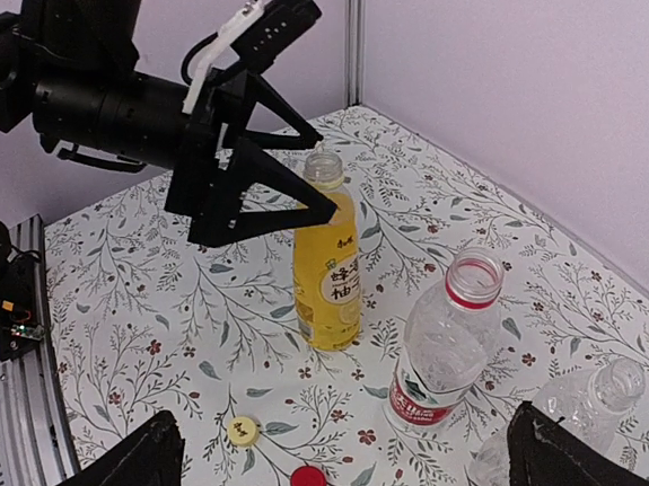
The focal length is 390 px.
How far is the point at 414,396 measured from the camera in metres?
0.27

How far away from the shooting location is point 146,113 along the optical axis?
7.92 inches

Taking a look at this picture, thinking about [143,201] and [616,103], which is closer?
[616,103]

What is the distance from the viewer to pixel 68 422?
0.33 m

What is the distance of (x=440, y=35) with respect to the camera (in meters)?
0.59

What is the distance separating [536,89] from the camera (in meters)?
0.49

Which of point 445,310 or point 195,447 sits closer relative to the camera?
point 445,310

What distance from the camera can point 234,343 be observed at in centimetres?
41.1

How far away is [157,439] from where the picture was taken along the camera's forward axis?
0.08m

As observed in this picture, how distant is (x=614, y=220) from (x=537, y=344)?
0.808 feet

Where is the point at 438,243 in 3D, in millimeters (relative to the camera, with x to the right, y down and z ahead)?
(156, 0, 513)

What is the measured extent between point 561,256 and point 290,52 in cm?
62.8

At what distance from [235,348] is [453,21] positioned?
0.60 metres

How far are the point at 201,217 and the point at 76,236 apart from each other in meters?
0.48

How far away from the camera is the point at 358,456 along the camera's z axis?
0.32 meters

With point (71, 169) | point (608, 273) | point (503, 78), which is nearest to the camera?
point (608, 273)

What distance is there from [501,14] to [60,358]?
779mm

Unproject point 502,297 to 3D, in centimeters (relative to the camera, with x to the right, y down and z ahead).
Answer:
(22.1, 6.8, 44.1)

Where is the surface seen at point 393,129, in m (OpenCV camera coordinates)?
(0.138, -0.230, 0.744)

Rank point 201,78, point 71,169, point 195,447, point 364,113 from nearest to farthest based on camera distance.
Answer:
point 201,78 < point 195,447 < point 71,169 < point 364,113

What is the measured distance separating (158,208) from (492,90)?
58.0cm

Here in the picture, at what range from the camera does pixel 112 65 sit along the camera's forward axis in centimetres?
17.5

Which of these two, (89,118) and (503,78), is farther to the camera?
(503,78)
